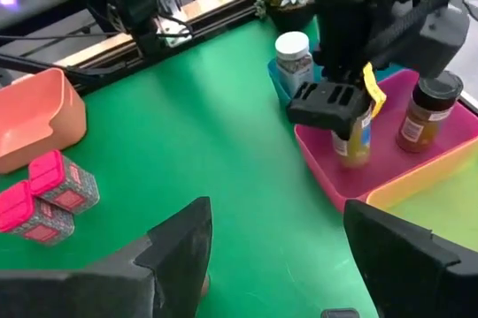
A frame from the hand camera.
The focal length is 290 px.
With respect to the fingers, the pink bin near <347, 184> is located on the right.
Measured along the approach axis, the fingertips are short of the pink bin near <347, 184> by 25 centimetres.
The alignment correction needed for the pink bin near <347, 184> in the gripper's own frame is 11 centimetres right and 11 centimetres down.
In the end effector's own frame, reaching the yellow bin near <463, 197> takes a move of 24 centimetres right, 11 centimetres down and 21 centimetres forward.
